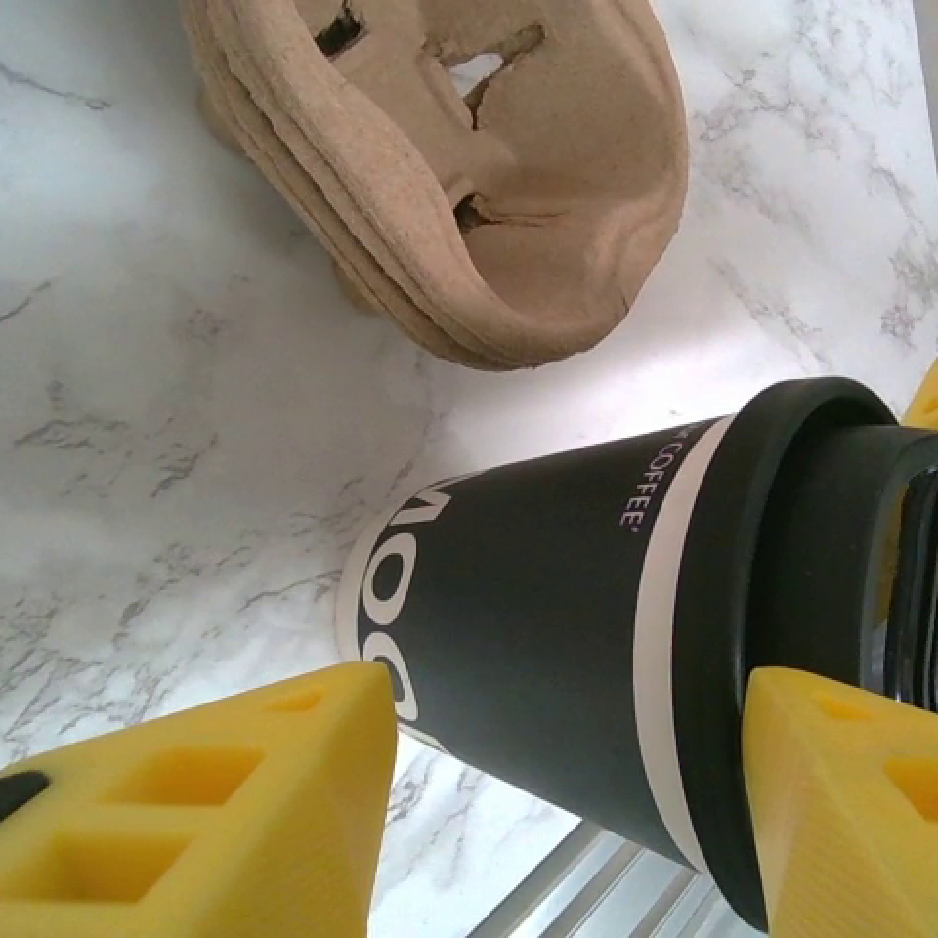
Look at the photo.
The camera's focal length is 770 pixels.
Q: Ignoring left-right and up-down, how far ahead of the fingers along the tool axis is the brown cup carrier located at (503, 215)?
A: Approximately 4.8 inches.
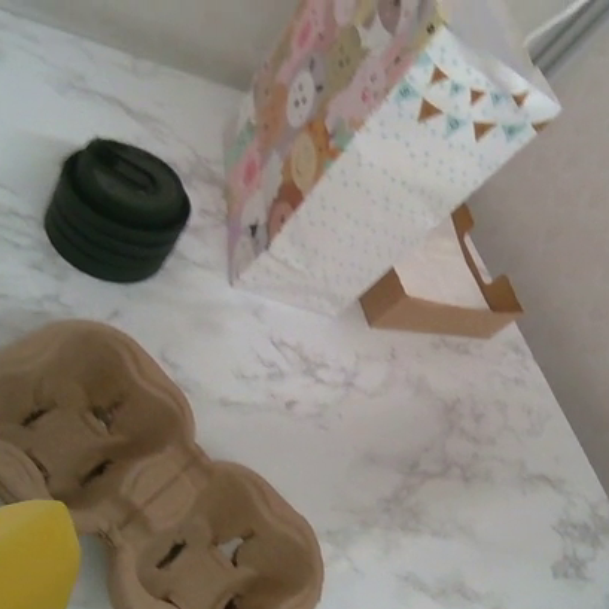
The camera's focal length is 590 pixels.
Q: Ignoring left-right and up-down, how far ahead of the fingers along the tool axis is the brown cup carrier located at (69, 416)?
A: Approximately 8.0 inches.
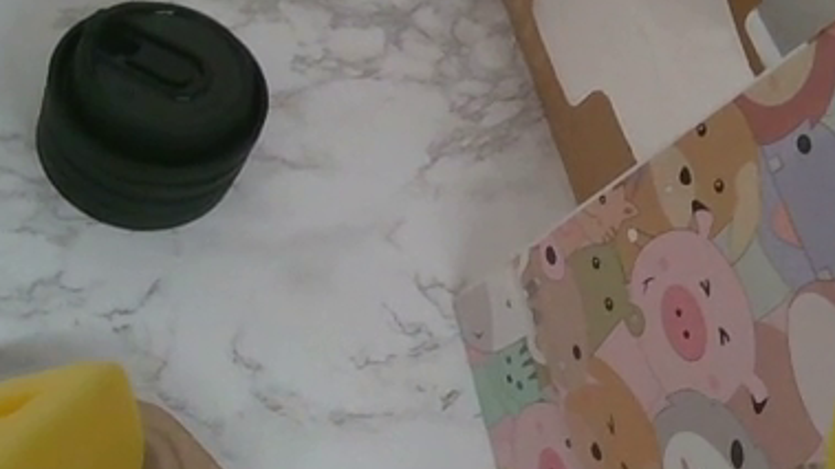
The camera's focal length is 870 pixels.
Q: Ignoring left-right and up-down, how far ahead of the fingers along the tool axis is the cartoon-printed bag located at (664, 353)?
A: Approximately 6.5 inches.
